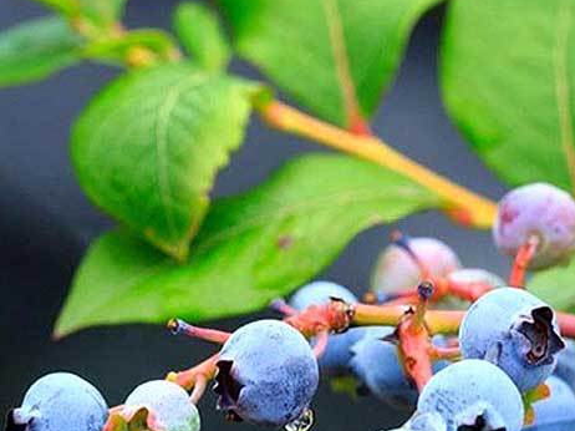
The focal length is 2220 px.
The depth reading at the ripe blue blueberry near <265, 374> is 26 cm.
